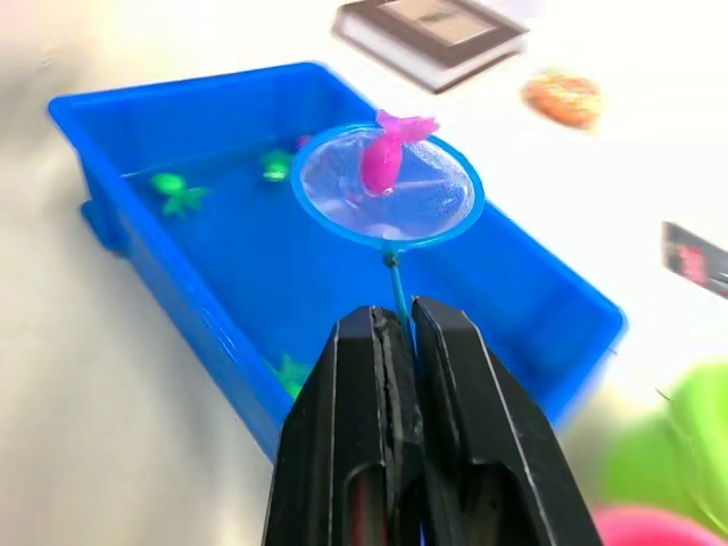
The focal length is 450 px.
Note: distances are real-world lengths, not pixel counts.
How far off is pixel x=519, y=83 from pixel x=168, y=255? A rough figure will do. They're about 57 centimeters apart.
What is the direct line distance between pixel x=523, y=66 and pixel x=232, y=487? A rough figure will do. It comes to 67 centimeters.
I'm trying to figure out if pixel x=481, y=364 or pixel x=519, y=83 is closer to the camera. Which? Pixel x=481, y=364 sits closer.
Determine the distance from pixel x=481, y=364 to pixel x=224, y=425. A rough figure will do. It comes to 19 centimeters.
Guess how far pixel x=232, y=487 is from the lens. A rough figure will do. 21 centimeters or so.
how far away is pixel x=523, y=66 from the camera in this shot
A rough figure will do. 65 centimeters from the camera.
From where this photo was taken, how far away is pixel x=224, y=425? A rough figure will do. Around 22 centimeters.
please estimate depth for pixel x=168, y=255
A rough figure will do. It's roughly 20 centimeters from the lens.
